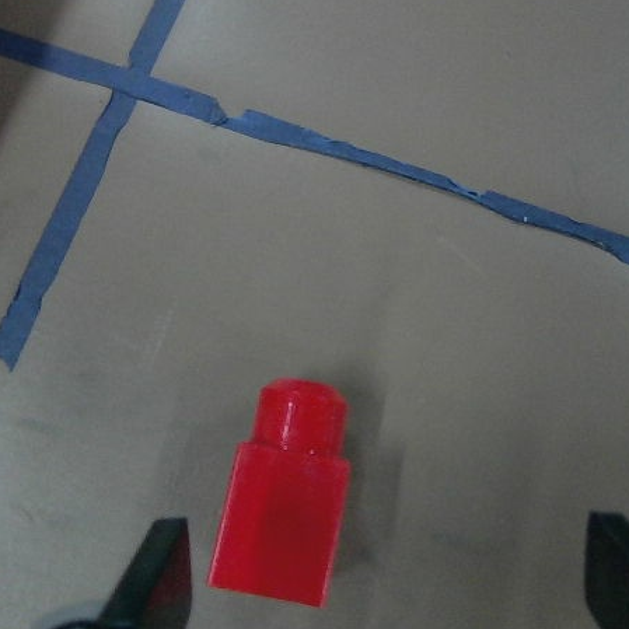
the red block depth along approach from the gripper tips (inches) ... 0.3
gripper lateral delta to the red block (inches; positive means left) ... 1.0
